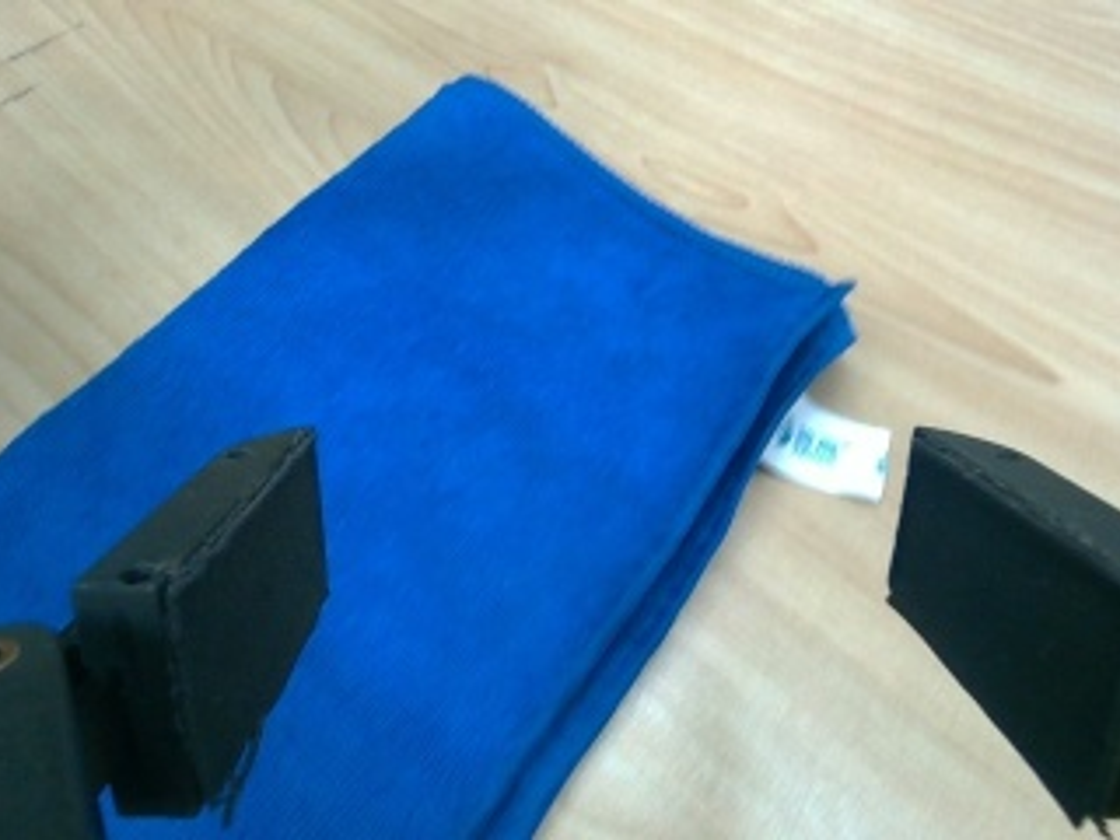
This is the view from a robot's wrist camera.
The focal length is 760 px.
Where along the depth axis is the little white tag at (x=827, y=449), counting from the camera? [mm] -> 190 mm, roughly.
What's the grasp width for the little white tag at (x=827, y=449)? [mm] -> I'd estimate 28 mm.
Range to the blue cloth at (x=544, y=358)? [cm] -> Estimated at 20.1 cm.
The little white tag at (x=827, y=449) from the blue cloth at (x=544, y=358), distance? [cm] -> Around 7.5 cm, point to point.
